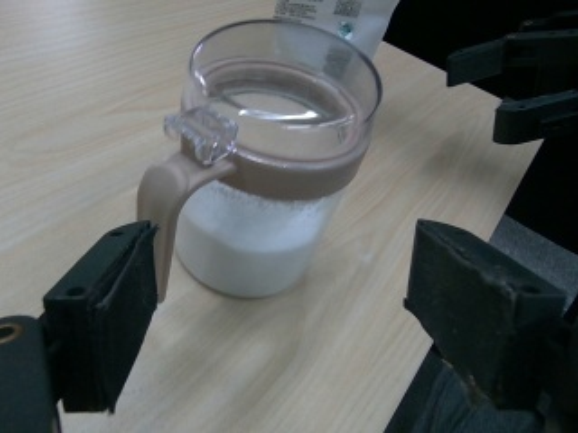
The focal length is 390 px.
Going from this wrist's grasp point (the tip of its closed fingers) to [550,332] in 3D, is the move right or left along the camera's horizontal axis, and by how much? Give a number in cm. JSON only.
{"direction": "right", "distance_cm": 4.5}

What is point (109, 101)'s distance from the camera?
288 mm

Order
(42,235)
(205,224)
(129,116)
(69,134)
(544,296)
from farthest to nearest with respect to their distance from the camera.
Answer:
1. (129,116)
2. (69,134)
3. (42,235)
4. (205,224)
5. (544,296)

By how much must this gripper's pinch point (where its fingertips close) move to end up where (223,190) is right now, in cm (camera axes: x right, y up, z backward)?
(-2.5, 1.8, -3.8)

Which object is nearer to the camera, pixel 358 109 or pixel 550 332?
pixel 550 332

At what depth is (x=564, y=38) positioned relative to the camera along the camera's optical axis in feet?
0.91

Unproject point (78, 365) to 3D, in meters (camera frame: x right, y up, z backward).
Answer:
(-0.037, -0.026, -0.065)

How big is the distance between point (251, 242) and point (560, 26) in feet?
0.94

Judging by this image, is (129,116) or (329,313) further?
(129,116)

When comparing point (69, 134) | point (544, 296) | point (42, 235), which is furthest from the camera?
point (69, 134)

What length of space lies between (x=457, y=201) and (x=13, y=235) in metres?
0.30

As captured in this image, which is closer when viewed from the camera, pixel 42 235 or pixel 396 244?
pixel 42 235

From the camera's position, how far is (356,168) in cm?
15.8

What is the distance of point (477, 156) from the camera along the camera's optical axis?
0.36 meters

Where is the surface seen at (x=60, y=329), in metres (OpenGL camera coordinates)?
(-0.039, -0.019, -0.063)

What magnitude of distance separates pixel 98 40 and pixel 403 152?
29.1 centimetres

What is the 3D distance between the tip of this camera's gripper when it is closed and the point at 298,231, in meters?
0.06

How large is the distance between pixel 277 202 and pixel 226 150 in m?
0.03

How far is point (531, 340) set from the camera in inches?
2.76

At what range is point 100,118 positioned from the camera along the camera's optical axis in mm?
273

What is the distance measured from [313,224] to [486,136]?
0.29m

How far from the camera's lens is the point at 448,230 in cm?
9.4

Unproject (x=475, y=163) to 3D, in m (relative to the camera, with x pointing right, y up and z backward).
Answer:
(0.160, 0.046, -0.352)

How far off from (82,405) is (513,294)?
78mm

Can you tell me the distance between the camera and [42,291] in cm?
17.9

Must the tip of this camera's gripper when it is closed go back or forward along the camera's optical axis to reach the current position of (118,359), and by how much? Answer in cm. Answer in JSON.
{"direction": "back", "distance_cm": 4.0}

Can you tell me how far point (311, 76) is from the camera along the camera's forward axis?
0.18 meters
